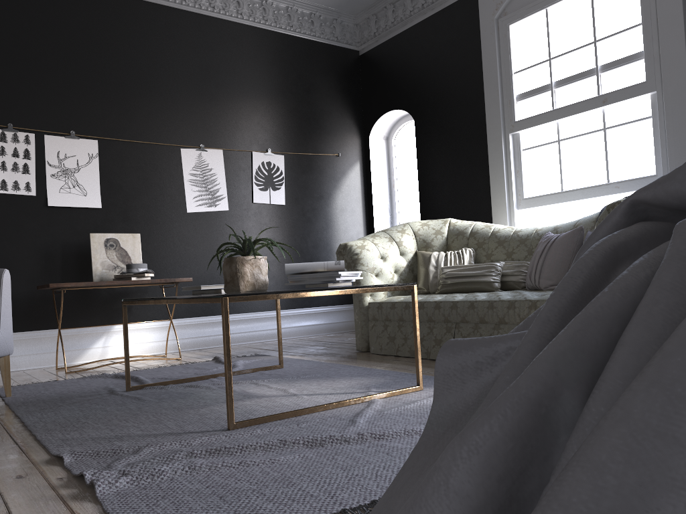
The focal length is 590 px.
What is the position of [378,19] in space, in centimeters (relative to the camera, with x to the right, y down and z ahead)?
(42, -301, 715)

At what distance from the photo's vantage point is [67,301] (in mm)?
5364

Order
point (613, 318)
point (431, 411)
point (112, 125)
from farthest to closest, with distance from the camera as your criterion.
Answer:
point (112, 125) → point (431, 411) → point (613, 318)

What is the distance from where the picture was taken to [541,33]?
530 cm

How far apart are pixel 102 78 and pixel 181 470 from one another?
4.83m

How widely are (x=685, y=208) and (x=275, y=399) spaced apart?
2565 mm

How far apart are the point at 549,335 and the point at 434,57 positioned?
252 inches

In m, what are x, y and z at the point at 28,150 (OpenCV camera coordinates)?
(-2.77, -1.04, 5.24)

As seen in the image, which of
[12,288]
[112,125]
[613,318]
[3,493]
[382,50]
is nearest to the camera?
[613,318]

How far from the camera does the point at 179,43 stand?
6125mm

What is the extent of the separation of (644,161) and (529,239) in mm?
1059

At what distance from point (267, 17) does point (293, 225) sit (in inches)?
93.2

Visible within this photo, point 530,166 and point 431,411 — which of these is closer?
point 431,411

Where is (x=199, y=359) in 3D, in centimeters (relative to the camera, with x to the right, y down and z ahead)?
(-124, 78, 516)

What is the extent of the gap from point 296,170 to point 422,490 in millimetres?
6541

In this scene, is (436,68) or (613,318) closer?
(613,318)

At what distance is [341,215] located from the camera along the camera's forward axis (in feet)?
23.7

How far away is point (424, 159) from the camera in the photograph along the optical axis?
665 centimetres

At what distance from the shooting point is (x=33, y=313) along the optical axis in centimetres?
519

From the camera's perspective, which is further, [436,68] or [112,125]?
[436,68]

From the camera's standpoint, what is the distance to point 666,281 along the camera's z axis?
0.51 m

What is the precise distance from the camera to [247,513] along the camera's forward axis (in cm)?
152

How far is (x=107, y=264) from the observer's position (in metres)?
5.28
